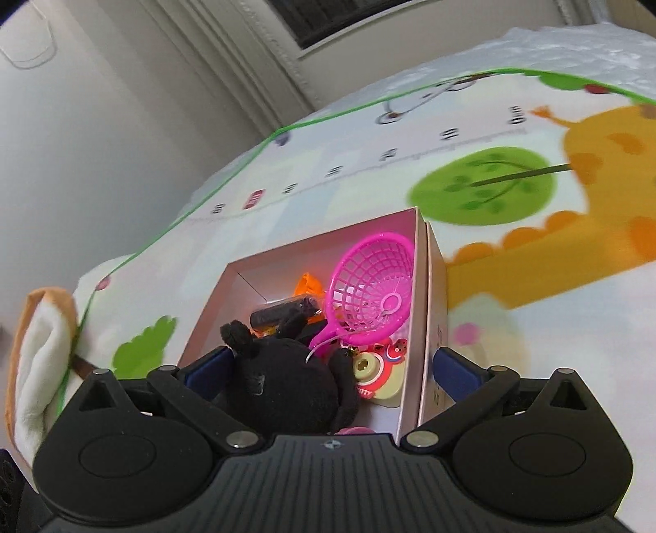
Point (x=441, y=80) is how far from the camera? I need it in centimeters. approximately 55 cm
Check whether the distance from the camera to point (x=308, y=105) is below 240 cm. yes
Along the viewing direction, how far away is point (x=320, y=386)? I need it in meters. approximately 0.13 m
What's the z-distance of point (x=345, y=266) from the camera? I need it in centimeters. approximately 20 cm
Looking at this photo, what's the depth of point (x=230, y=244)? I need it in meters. approximately 0.51 m
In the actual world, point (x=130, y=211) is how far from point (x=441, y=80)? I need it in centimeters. approximately 114 cm
